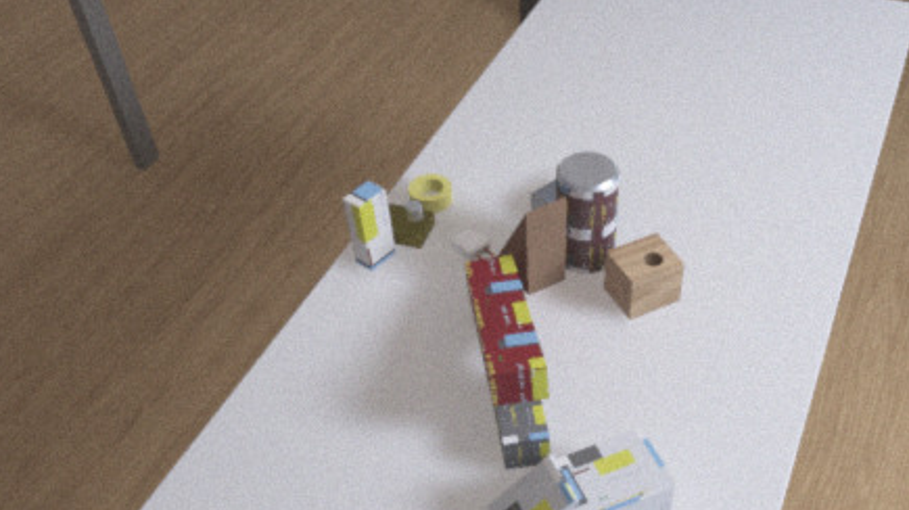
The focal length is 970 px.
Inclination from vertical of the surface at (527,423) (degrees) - 90°
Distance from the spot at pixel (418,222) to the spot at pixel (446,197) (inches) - 2.1 inches
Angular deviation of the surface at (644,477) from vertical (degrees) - 89°
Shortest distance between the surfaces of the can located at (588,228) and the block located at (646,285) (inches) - 0.8 inches
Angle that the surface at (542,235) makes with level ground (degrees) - 90°
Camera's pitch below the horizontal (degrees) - 42°
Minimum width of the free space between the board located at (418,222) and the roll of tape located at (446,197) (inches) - 0.5 inches
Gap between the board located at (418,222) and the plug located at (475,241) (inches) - 1.3 inches
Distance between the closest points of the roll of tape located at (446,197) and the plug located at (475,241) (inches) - 2.2 inches
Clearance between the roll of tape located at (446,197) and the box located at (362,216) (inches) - 2.7 inches
